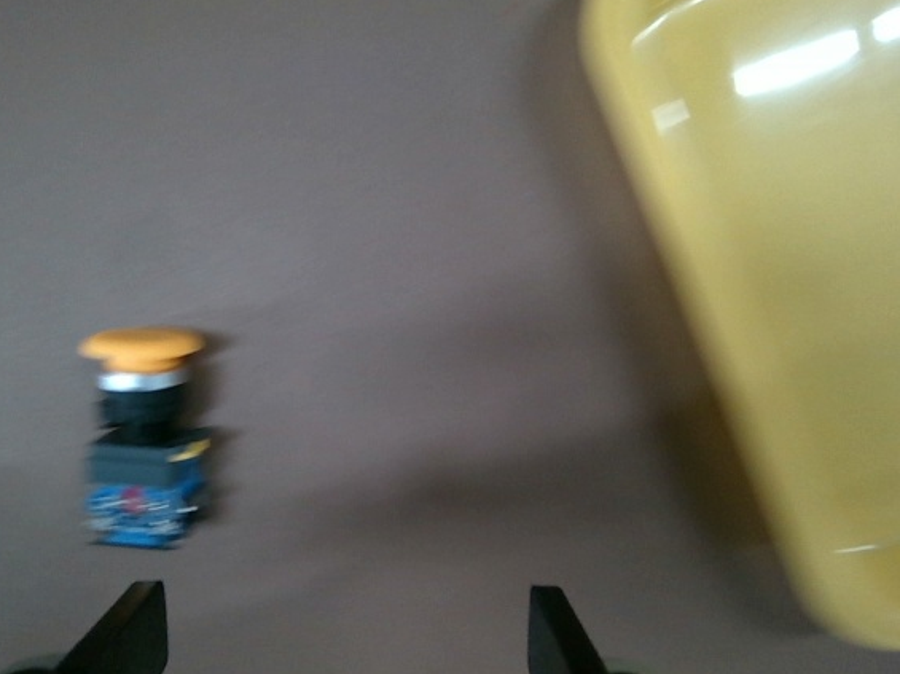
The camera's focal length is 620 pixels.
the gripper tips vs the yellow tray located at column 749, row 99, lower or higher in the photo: lower
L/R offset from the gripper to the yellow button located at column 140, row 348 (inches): left: 3.0
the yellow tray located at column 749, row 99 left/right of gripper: right
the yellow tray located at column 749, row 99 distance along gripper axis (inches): 2.8
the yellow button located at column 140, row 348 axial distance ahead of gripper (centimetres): 5.8
